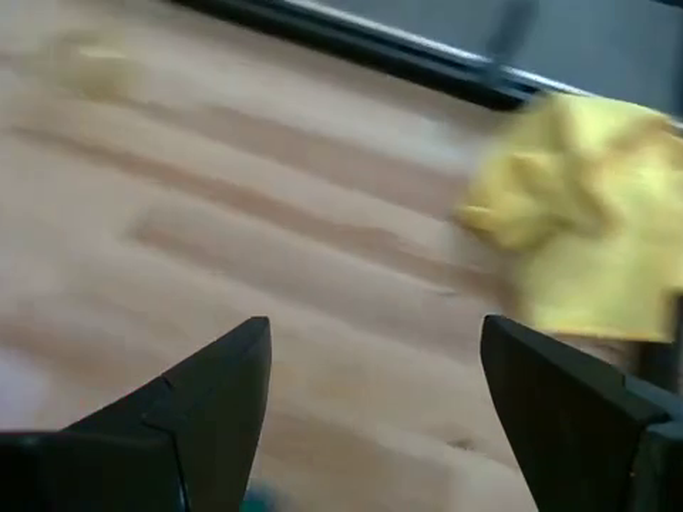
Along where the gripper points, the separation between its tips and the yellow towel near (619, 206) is 0.161 m.
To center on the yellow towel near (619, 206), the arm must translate right.
